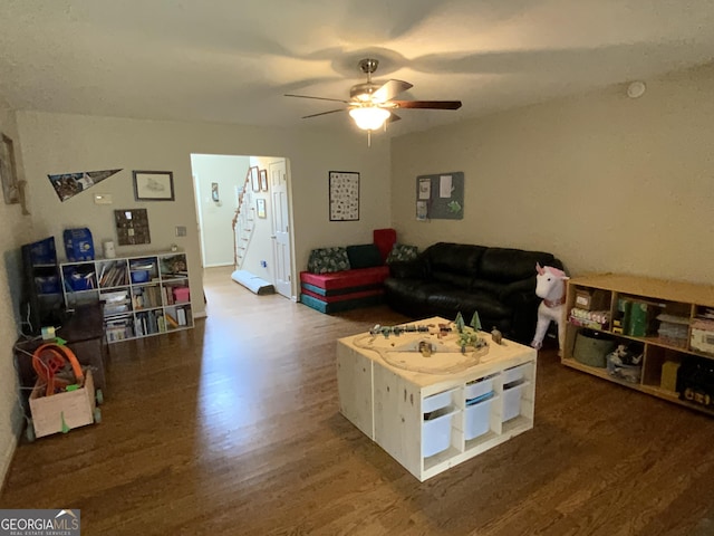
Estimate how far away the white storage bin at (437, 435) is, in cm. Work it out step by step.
Endpoints: (453, 413), (423, 457)
Actual span ≈ 28.6 cm
Span in pixels = √((453 - 423)² + (457 - 413)²) = 53 px
Focal length ≈ 390 px
Distance from the camera = focal length · actual span / span in pixels = 390 · 28.6 / 53 = 210.5 cm
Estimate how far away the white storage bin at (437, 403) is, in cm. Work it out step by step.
Endpoints: (421, 407), (453, 397)
Actual span ≈ 17.3 cm
Span in pixels = √((453 - 421)² + (407 - 397)²) = 34 px
Distance from the camera = focal length · actual span / span in pixels = 390 · 17.3 / 34 = 198.4 cm
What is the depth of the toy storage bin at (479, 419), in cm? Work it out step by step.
Endpoints: (489, 398), (466, 440)
Actual span ≈ 28.1 cm
Span in pixels = √((489 - 466)² + (440 - 398)²) = 48 px
Distance from the camera = focal length · actual span / span in pixels = 390 · 28.1 / 48 = 228.3 cm
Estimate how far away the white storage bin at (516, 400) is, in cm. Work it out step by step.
Endpoints: (526, 384), (503, 421)
Actual span ≈ 27.1 cm
Span in pixels = √((526 - 503)² + (421 - 384)²) = 44 px
Distance from the camera = focal length · actual span / span in pixels = 390 · 27.1 / 44 = 240.2 cm
